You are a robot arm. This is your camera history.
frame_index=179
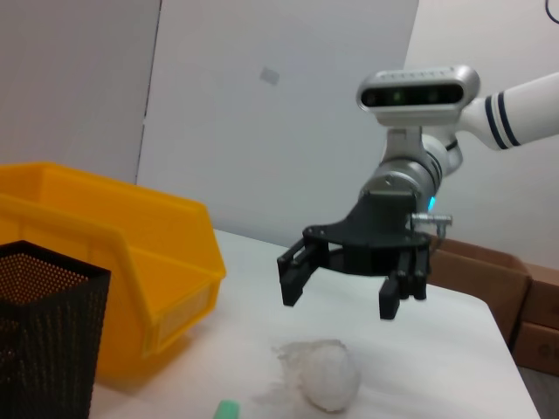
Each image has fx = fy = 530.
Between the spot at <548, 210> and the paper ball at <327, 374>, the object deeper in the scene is the spot at <548, 210>.
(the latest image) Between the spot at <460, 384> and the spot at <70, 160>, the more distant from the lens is the spot at <70, 160>.
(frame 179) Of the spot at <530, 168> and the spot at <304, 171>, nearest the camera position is the spot at <304, 171>.
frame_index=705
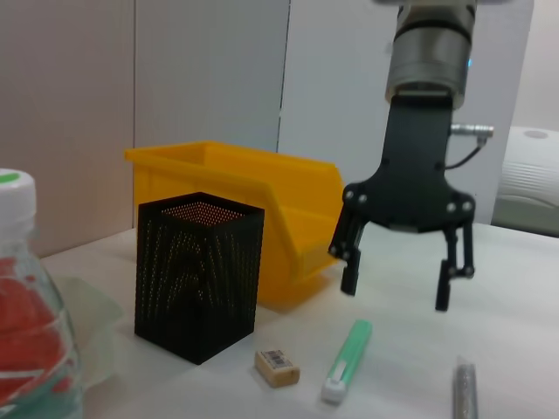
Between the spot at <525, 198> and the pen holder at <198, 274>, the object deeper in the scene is the spot at <525, 198>.
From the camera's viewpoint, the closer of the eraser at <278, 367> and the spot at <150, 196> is the eraser at <278, 367>.
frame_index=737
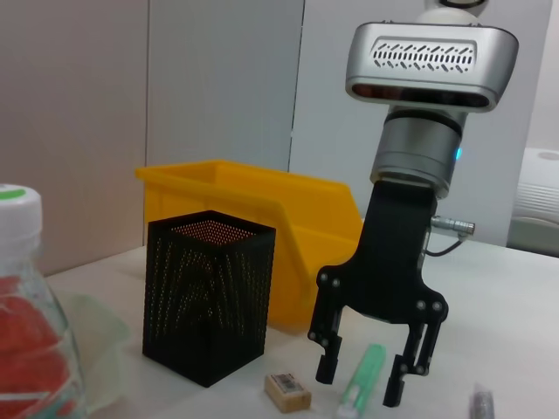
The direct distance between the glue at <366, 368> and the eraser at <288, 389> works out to 79 millimeters.
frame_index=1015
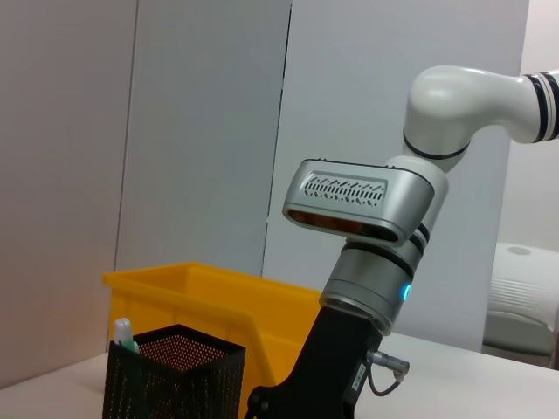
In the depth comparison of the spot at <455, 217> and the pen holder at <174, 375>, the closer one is the pen holder at <174, 375>.
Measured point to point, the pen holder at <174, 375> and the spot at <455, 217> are 662 millimeters apart.
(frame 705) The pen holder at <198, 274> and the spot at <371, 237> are 407 millimeters apart.
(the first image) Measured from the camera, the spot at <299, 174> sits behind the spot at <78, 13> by 209 millimeters.
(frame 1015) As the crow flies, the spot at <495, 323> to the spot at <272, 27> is 2152 millimeters.
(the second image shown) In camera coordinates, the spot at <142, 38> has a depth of 648 millimeters.
